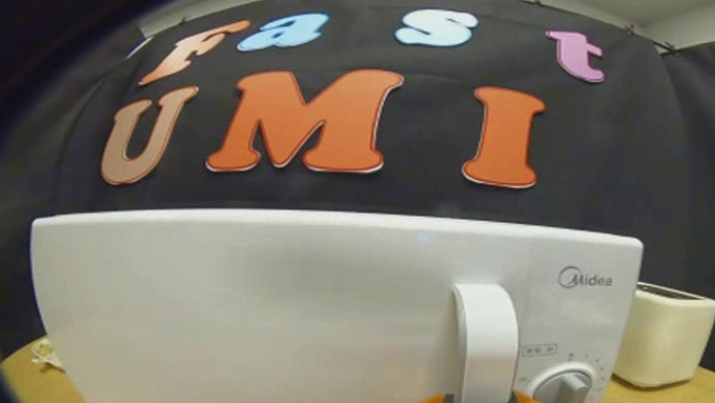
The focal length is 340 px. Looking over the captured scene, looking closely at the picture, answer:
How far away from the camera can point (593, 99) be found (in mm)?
558

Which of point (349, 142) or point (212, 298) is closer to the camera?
point (212, 298)

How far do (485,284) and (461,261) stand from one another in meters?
0.016

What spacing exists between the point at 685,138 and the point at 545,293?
0.750 m

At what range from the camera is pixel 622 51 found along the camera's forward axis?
56.7 centimetres

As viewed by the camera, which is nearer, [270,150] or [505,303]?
[505,303]

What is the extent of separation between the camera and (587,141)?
1.783 feet

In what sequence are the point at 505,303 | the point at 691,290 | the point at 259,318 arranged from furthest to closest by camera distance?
the point at 691,290 > the point at 259,318 > the point at 505,303

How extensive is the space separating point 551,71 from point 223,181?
0.728m

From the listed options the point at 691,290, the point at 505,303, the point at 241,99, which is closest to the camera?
the point at 505,303

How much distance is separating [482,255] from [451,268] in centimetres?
1.5

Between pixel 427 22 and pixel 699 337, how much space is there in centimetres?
84.4

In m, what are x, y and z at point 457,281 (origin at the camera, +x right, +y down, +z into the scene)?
(0.041, 0.037, 0.129)

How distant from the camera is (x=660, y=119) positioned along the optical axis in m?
0.510

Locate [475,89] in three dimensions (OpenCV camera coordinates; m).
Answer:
(0.215, -0.266, 0.622)

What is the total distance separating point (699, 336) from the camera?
0.635ft

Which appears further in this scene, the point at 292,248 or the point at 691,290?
the point at 691,290

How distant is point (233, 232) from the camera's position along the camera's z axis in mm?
136

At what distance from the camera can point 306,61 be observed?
0.700 metres

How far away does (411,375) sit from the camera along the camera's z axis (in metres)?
0.127

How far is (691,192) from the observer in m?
0.452

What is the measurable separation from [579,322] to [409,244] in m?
0.095

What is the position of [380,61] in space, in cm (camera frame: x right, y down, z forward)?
(2.3, -34.5, 67.9)
